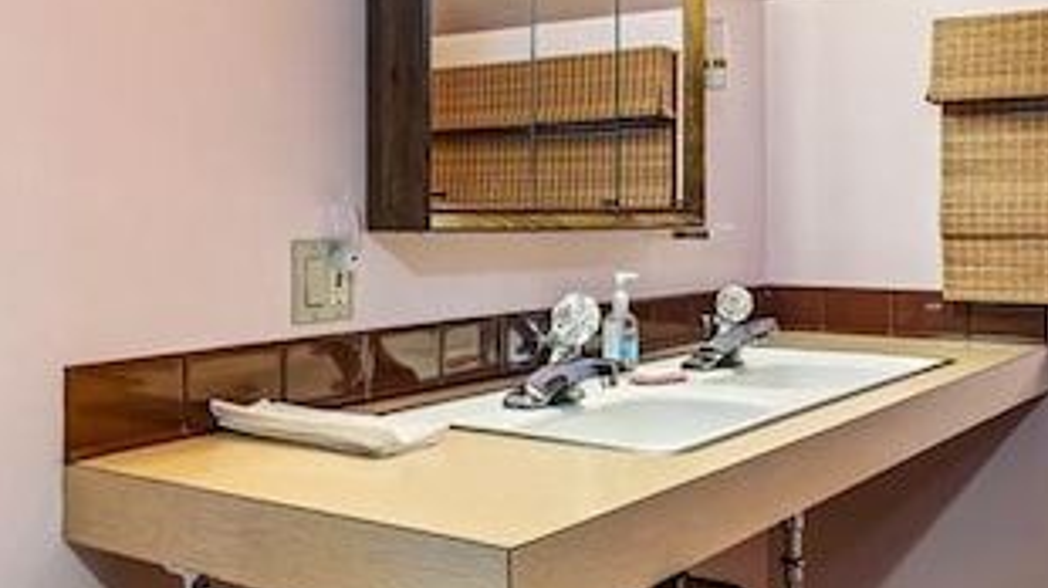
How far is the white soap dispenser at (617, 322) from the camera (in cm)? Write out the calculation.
Edges: (621, 271), (621, 374)
Physical size ≈ 17.4 cm
Size in the image = 374 − 271 = 103 px
Focal length ≈ 1180 px
Depth = focal length × physical size ÷ size in the image = 1180 × 17.4 ÷ 103 = 199.3 cm
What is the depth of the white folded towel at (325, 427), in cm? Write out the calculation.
Edges: (210, 415), (432, 442)
Physical size ≈ 26.5 cm
Size in the image = √((432 − 210)² + (442 − 415)²) = 224 px
Depth = focal length × physical size ÷ size in the image = 1180 × 26.5 ÷ 224 = 139.6 cm
